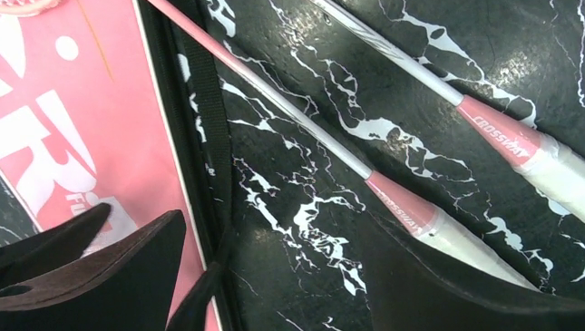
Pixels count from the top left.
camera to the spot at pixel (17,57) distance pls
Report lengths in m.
0.273 m
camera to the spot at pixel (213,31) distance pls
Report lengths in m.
0.243 m
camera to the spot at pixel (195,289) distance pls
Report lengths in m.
0.253 m
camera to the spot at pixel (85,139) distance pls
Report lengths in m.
0.286 m
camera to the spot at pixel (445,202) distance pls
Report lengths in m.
0.253 m
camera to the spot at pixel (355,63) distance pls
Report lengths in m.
0.231 m
